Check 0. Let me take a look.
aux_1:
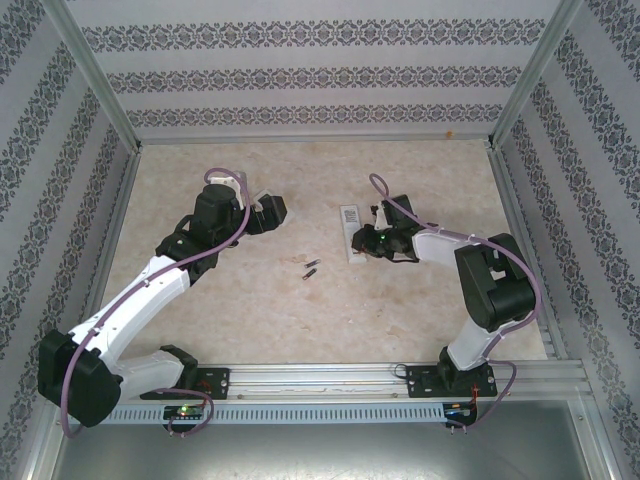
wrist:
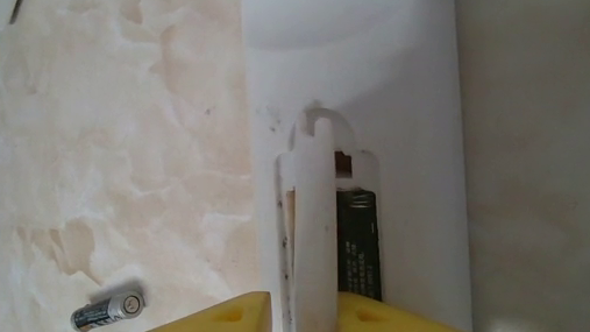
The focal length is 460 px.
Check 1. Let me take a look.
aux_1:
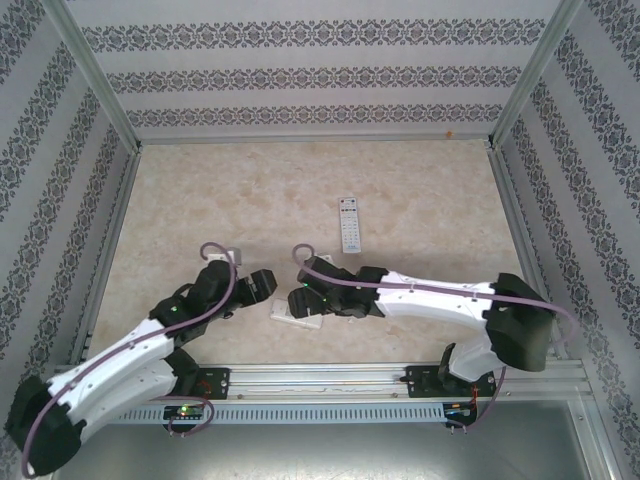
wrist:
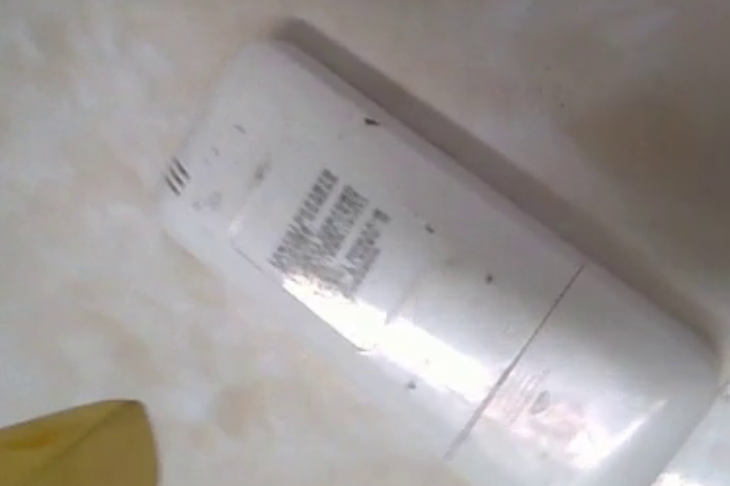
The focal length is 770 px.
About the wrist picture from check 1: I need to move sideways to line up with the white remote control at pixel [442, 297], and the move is 0.8 centimetres to the left.
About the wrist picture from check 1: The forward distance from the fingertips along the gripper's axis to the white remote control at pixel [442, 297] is 6.1 centimetres.
